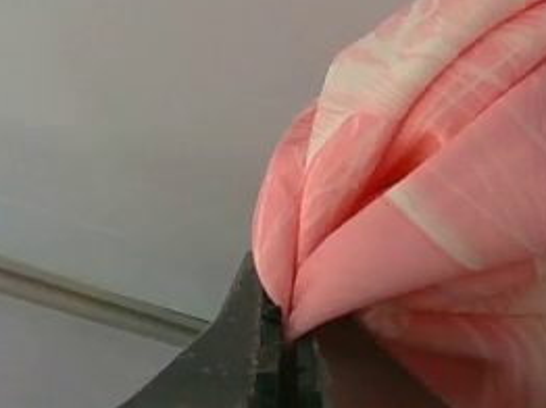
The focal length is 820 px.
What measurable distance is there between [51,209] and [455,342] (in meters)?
0.508

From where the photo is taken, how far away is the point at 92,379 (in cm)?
83.0

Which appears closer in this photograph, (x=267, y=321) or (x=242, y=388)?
(x=242, y=388)

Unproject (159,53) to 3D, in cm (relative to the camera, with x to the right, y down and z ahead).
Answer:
(-4.8, -6.4, 34.6)

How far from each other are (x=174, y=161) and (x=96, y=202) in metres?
0.124

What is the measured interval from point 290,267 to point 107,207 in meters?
0.464

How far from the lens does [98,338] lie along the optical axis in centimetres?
83.9

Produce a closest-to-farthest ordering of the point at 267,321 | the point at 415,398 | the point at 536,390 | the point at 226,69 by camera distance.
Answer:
the point at 415,398, the point at 267,321, the point at 536,390, the point at 226,69

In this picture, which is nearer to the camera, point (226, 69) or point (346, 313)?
point (346, 313)

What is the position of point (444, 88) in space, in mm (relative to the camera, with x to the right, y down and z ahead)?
(26, -17, 120)

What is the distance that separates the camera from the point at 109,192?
534 millimetres

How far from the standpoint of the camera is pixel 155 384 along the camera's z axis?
3.56 inches

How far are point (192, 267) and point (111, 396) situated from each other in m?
0.233

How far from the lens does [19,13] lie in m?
0.341

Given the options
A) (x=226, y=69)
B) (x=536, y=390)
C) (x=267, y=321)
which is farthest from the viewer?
(x=226, y=69)

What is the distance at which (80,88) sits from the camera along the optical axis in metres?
0.394

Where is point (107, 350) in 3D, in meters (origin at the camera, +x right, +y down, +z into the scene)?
(-0.168, 0.149, 0.841)

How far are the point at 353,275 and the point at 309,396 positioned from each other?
25 mm

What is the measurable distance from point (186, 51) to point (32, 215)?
1.071 ft

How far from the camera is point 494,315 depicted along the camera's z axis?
0.129 m

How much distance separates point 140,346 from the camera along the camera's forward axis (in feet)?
2.822

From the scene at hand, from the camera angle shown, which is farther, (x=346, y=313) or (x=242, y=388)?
(x=346, y=313)

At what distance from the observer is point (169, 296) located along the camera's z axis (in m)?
0.810
